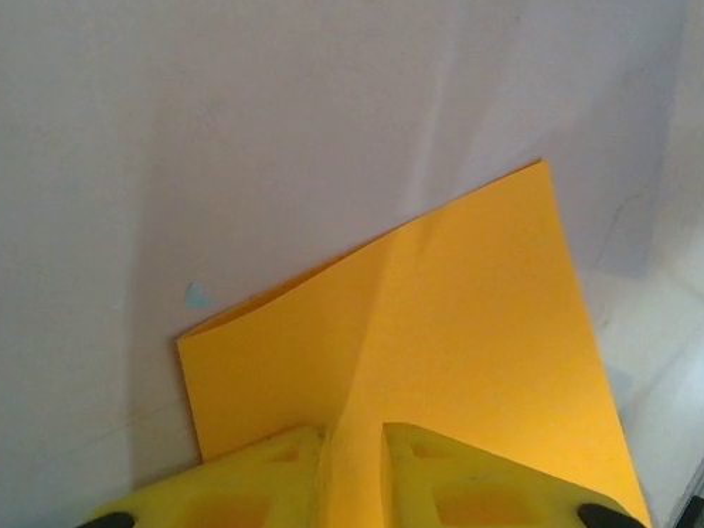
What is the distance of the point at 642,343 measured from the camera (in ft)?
0.77

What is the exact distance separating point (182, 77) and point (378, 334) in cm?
5.6

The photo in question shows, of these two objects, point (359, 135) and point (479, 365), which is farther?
point (479, 365)

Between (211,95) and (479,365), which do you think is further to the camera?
(479,365)

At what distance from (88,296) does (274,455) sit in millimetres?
35

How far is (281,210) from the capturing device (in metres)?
0.08

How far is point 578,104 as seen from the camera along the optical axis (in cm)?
13.8

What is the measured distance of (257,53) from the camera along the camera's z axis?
68 mm

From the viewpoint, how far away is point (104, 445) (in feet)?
0.22

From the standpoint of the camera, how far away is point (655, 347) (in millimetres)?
251

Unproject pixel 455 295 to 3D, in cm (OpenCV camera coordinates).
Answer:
(2.1, 0.6, 11.5)

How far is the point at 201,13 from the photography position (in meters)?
0.06

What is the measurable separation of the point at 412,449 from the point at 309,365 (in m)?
0.02

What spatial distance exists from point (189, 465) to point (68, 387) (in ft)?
0.07

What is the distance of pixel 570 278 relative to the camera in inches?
6.02

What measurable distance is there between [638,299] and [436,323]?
13.7 centimetres

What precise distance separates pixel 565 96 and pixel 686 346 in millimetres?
227

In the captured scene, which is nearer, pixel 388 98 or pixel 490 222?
pixel 388 98

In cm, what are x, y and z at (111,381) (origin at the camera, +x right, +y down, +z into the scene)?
(-2.8, 1.4, 6.5)

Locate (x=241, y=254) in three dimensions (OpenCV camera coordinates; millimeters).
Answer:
(-15, -1, 74)

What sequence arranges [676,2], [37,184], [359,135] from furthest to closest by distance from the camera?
[676,2], [359,135], [37,184]

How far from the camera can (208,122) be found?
0.07m

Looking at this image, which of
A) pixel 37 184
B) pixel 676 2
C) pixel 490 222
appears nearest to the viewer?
pixel 37 184
